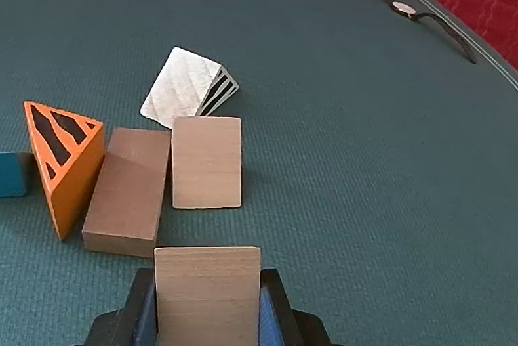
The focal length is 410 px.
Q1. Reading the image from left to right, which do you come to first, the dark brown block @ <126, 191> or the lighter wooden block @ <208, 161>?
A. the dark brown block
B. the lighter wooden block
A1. A.

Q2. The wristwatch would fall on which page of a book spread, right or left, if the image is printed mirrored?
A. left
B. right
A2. A.

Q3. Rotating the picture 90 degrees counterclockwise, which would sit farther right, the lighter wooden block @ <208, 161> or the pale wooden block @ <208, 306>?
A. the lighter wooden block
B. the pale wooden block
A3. B.

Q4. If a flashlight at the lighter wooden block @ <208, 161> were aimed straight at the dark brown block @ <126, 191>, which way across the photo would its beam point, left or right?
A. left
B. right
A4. A.

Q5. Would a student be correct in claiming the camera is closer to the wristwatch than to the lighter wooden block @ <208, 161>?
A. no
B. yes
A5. A.

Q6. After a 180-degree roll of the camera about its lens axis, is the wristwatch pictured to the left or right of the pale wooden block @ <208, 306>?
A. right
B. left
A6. B.

